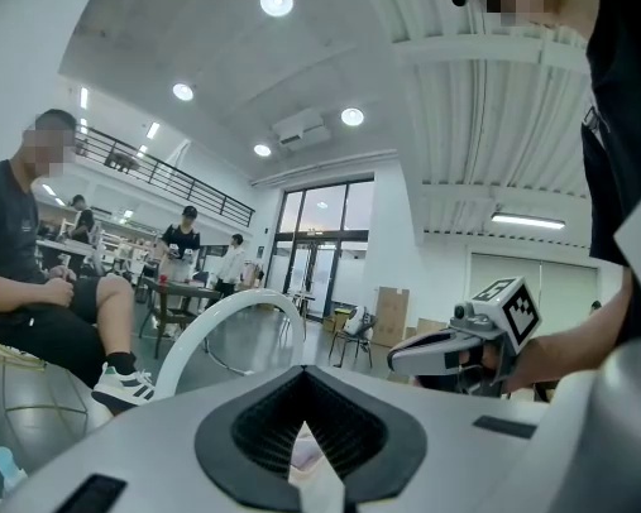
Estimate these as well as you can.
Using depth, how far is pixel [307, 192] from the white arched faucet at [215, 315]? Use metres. Roughly 6.829 metres.
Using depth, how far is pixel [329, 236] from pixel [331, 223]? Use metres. Roughly 0.458 metres.
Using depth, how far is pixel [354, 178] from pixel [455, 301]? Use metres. Roughly 4.354 metres.
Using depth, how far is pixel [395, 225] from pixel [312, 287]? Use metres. Roughly 2.828 metres.
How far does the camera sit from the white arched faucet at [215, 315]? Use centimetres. It's roughly 13.6 centimetres from the lens.
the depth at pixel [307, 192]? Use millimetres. About 6560 millimetres.
